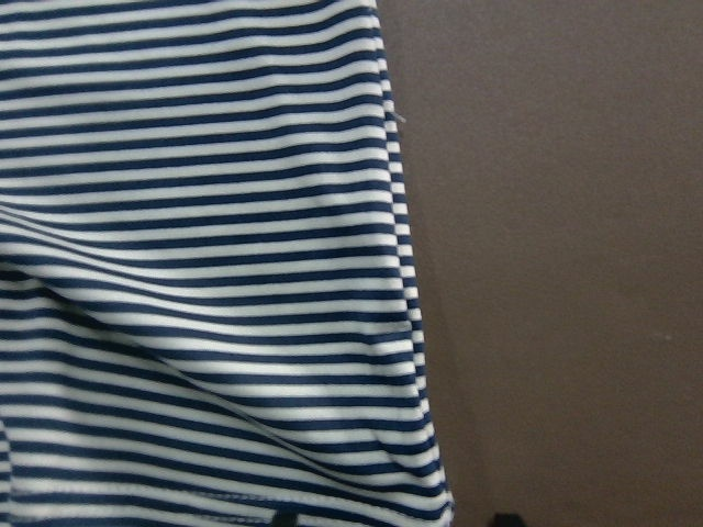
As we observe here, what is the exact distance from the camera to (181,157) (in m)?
0.157

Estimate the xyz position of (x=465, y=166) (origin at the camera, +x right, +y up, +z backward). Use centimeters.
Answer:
(3.4, 2.9, -15.5)

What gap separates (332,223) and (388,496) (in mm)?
80

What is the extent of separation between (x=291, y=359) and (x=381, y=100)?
8.1 cm

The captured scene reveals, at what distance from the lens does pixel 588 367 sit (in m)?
0.151

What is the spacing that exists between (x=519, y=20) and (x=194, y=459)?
0.543 ft

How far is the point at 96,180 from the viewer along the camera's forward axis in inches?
6.22

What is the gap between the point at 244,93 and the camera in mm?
157

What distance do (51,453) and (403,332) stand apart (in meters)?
0.112

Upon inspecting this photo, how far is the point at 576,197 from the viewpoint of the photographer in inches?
6.03

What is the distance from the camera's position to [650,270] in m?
0.151

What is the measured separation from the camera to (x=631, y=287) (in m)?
0.151

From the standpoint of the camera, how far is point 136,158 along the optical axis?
0.517 ft

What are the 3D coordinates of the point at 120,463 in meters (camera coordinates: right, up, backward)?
(-0.070, -0.061, -0.152)

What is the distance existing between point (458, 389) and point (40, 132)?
153mm

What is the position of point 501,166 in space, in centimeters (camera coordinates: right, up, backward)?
(4.5, 2.9, -15.4)

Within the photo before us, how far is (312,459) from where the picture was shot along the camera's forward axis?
0.145 meters

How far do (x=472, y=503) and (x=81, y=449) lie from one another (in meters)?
0.118
